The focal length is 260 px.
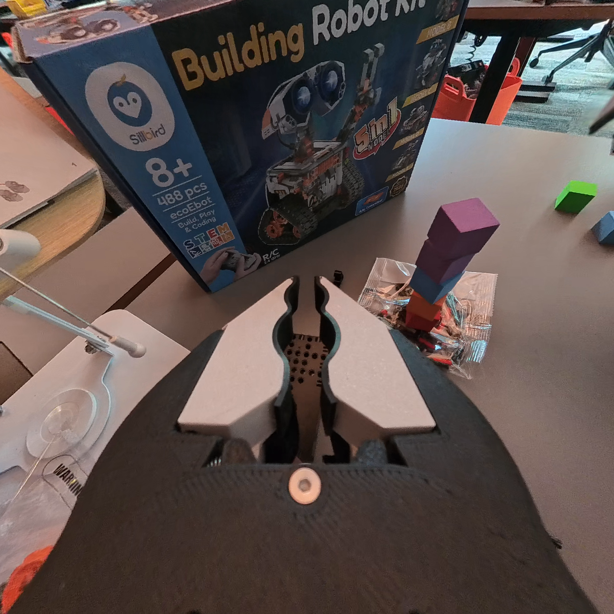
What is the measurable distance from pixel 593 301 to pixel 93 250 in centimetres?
63.3

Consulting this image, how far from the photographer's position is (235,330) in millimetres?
95

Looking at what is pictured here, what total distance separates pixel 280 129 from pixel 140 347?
20.0cm

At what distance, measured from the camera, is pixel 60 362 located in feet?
0.940

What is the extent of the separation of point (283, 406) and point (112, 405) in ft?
0.884

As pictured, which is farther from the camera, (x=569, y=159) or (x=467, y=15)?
(x=467, y=15)

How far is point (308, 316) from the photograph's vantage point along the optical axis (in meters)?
0.287

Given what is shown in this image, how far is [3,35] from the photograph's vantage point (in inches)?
91.68

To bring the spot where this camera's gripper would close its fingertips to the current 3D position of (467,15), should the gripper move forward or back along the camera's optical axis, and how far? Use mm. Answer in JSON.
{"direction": "forward", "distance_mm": 864}

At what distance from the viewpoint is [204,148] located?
194 millimetres

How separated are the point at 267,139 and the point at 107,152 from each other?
4.48 inches

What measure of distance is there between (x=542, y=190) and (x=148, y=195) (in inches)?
18.54

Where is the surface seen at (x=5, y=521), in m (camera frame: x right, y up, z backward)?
(-0.217, -0.155, -0.186)

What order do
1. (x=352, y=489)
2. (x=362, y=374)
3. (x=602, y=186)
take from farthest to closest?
(x=602, y=186) > (x=362, y=374) > (x=352, y=489)

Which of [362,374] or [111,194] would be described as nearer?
[362,374]

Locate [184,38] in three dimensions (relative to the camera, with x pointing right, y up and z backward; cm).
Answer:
(-7.0, 15.3, -14.7)

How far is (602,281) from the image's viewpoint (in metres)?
0.266

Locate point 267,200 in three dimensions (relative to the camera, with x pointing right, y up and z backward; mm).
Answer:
(-39, 107, -258)

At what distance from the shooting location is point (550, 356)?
0.767 feet

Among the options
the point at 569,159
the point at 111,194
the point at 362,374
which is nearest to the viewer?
the point at 362,374

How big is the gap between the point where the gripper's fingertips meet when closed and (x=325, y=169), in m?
0.174

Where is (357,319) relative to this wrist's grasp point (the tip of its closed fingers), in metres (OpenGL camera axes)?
(0.019, -0.020, 0.052)

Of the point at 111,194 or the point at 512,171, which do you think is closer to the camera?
the point at 512,171

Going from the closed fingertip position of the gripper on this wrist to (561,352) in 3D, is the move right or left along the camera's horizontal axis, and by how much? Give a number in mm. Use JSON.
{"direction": "right", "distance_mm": 231}

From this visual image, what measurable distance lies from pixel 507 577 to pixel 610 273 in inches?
14.84

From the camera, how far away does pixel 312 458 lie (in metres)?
0.205

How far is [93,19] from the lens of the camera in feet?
0.458
